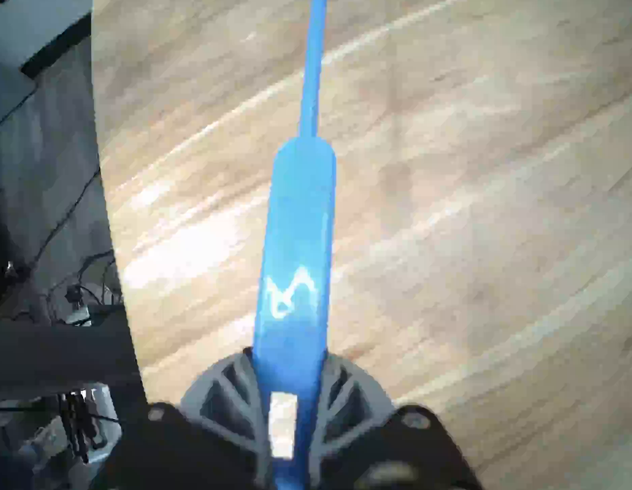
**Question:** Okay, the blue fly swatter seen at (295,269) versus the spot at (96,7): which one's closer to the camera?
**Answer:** the blue fly swatter seen at (295,269)

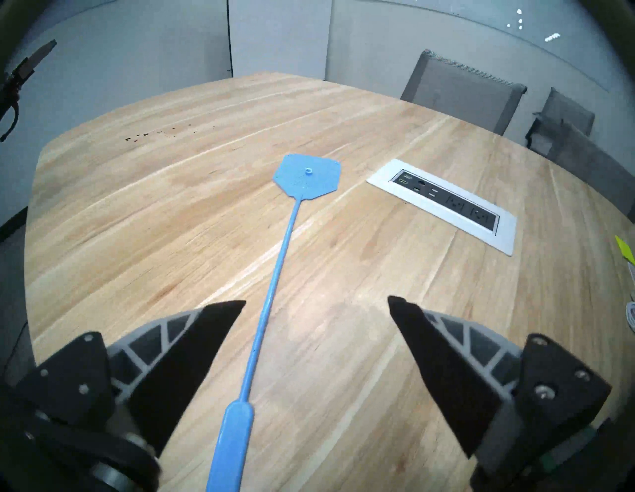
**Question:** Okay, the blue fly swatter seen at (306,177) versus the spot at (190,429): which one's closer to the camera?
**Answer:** the spot at (190,429)

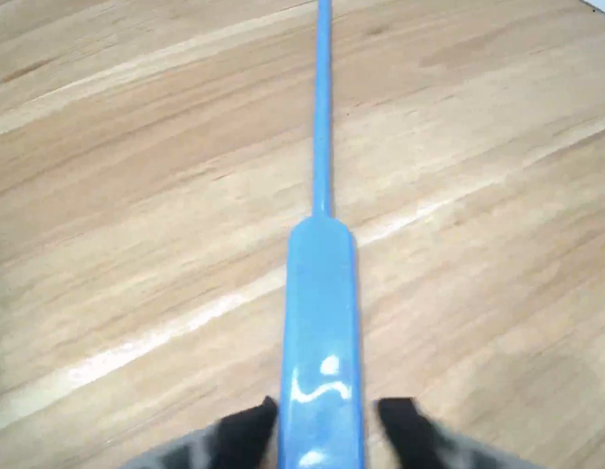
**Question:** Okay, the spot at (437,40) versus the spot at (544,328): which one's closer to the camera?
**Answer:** the spot at (544,328)

